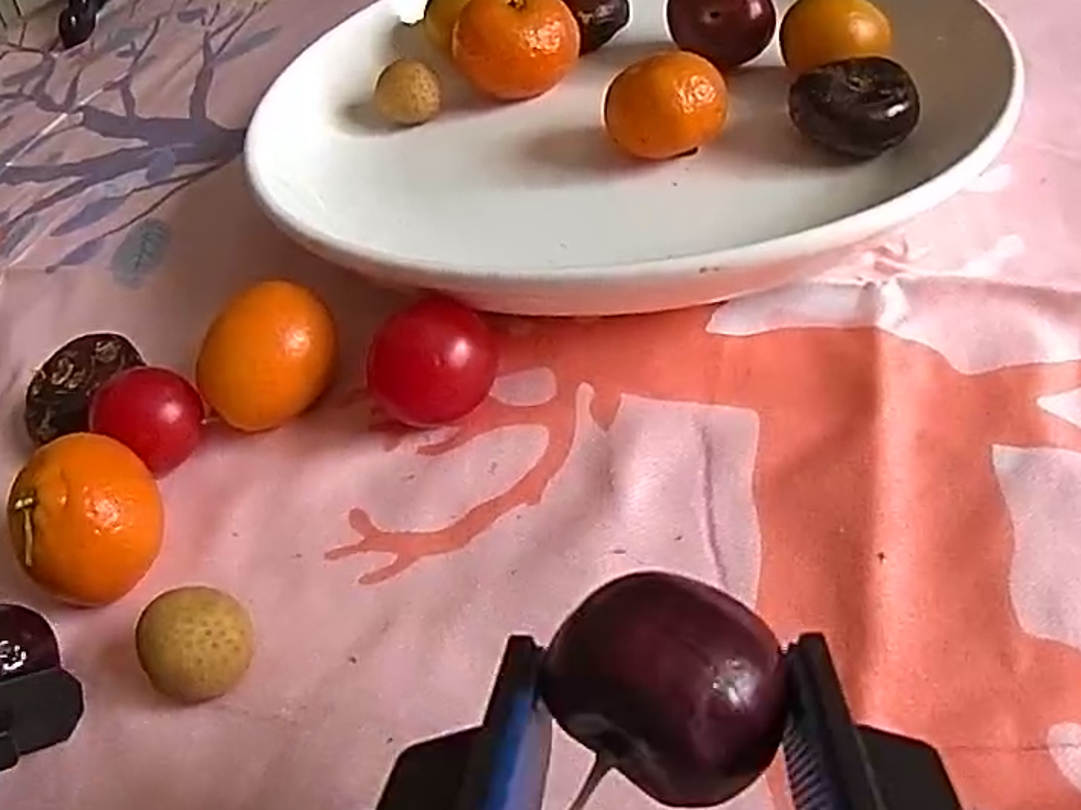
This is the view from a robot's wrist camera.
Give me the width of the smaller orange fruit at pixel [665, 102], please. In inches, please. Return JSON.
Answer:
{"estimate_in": 1.5}
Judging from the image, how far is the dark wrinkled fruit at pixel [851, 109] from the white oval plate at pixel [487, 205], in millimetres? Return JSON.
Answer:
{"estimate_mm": 114}
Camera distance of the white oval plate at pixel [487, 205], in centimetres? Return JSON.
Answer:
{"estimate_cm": 27.9}
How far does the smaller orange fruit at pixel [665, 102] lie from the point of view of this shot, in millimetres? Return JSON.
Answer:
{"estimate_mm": 263}
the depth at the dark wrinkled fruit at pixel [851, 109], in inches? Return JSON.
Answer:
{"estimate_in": 10.3}
